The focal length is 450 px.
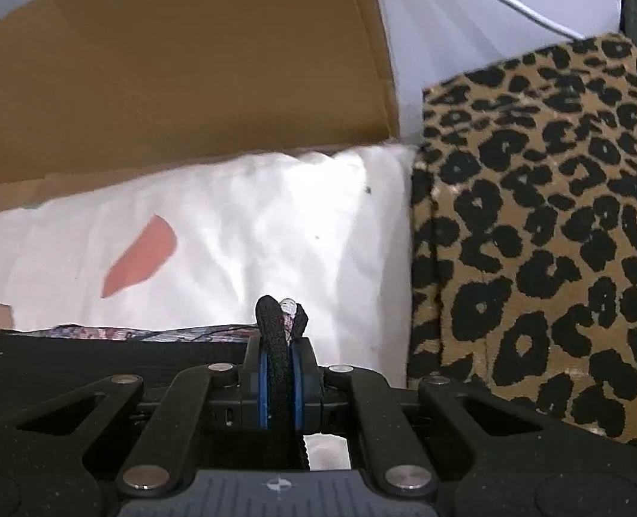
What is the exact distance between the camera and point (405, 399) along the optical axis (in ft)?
0.287

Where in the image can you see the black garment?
(65, 368)

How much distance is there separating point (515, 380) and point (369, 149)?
0.240 meters

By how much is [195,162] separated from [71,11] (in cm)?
19.5

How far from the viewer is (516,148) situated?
8.41 inches

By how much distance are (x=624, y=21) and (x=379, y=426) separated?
1.208 ft

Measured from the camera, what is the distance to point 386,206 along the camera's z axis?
309mm

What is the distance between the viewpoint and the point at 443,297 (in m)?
0.180

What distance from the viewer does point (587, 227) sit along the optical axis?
167 millimetres

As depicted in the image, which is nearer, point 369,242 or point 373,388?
point 373,388

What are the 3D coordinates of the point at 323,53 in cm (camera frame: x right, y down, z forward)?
(0.6, -15.1, 30.5)

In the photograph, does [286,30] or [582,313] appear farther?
[286,30]

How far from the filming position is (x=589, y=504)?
47 millimetres

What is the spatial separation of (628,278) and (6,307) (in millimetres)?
461

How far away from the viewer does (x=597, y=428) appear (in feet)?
0.449

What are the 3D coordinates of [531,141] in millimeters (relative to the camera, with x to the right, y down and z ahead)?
(114, -61, 213)

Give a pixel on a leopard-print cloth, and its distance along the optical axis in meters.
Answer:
(585, 244), 0.165 meters

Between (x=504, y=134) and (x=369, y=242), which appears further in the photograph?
(x=369, y=242)

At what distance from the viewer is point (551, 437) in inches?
2.55
